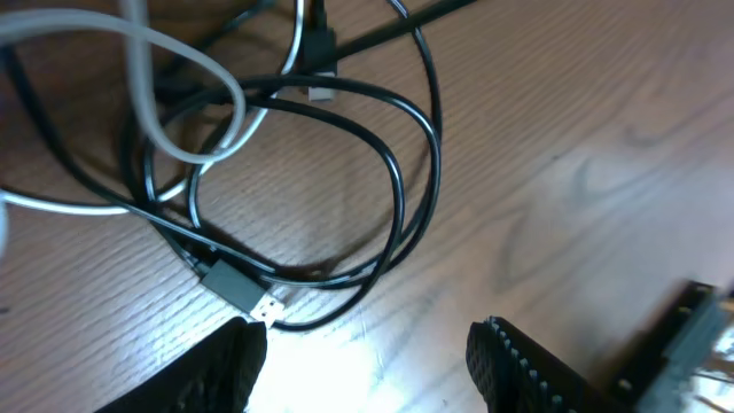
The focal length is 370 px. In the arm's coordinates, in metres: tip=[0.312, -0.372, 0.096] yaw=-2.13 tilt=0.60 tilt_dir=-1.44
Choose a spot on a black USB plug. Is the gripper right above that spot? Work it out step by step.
Black USB plug: pixel (227, 282)
Going straight down, the gripper lands at: (272, 256)
Gap right in the picture ≈ -0.023 m
Gap up in the picture ≈ -0.007 m
Picture right, in the arm's axes = (cos(yaw), sin(yaw)) = (cos(-2.13), sin(-2.13)) = (-0.531, -0.848)
Picture up, in the arm's axes = (-sin(yaw), cos(yaw)) = (0.848, -0.531)
Move = gap right × picture right + gap up × picture up = -0.023 × (-0.531, -0.848) + (-0.007) × (0.848, -0.531) = (0.006, 0.023) m
New position = tip + move = (0.312, -0.372) + (0.006, 0.023) = (0.318, -0.349) m
Distance to move = √(0.006² + 0.023²) = 0.024 m
Lined up (within 0.02 m)? 0.024 ≥ 0.02, so no
